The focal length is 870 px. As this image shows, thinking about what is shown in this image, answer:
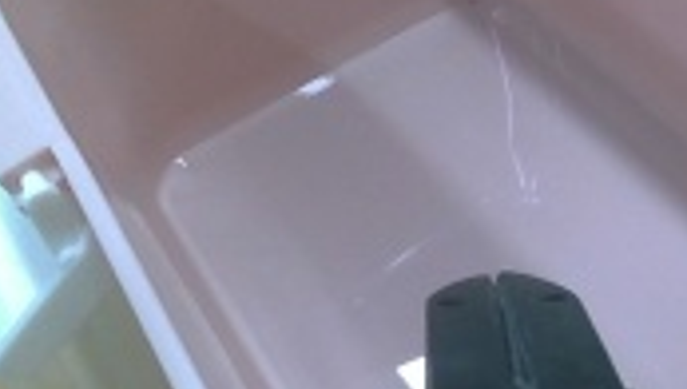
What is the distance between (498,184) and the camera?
0.26 meters

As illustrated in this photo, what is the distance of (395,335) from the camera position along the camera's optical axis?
0.24 m

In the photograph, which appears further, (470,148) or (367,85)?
(367,85)

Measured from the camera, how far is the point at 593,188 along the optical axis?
0.823 ft

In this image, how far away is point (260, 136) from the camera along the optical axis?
29.4cm

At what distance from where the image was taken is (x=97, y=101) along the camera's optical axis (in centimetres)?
26.2

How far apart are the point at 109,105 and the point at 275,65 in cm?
5.6

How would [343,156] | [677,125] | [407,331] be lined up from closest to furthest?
[407,331], [677,125], [343,156]

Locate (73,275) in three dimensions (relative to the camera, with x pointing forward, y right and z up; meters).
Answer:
(0.127, -0.038, -0.012)

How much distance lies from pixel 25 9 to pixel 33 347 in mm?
127

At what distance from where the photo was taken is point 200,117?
28.8 centimetres

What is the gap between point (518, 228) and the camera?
0.816 ft

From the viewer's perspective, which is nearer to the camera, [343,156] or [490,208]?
[490,208]

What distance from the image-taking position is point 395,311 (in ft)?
0.79

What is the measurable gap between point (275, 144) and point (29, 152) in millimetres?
176

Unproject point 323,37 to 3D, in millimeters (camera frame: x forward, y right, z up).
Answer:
(295, -6, 51)

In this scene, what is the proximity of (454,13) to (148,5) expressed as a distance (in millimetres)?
109

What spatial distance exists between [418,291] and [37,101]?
0.475ft

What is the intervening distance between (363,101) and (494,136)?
0.157 ft

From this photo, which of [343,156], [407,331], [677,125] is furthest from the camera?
[343,156]

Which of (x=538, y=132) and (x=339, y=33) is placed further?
(x=339, y=33)

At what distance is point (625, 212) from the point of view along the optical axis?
0.24m

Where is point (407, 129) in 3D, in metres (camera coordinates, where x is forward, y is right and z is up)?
(0.282, 0.021, 0.021)
